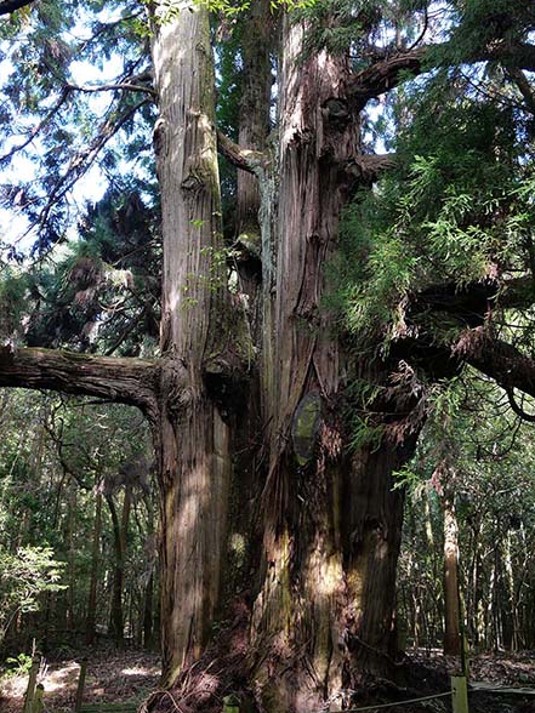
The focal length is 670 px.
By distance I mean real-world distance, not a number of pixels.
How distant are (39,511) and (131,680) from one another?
465cm

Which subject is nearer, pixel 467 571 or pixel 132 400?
pixel 132 400

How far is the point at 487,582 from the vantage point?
51.5 feet

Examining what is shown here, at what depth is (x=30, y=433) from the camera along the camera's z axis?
17.5 metres

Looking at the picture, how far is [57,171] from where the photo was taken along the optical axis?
8.57 m

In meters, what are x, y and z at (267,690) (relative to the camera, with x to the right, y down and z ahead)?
(0.00, 2.44, 5.07)

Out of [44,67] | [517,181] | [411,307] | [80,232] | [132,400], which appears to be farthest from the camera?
[80,232]

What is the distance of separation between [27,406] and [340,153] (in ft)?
36.9

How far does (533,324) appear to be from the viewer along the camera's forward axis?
463cm

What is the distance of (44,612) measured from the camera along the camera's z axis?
17.1 meters

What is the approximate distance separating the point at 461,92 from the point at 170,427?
3.65m

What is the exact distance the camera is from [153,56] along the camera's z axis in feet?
25.0

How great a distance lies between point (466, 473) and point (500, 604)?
7316mm

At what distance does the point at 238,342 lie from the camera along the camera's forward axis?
6.44 metres

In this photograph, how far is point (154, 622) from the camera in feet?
64.1

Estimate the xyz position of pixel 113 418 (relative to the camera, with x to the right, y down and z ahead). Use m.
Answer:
(-3.59, 1.44, 15.65)

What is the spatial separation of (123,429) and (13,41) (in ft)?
32.4

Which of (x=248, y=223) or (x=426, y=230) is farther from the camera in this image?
(x=248, y=223)

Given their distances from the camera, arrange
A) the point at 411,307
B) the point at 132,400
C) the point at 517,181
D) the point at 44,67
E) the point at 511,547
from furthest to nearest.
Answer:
1. the point at 511,547
2. the point at 44,67
3. the point at 132,400
4. the point at 411,307
5. the point at 517,181

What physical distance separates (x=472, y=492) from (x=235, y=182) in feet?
21.5

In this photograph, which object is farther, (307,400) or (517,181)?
(307,400)

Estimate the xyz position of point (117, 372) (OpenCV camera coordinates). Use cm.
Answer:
(-136, 14, 606)

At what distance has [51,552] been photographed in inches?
410
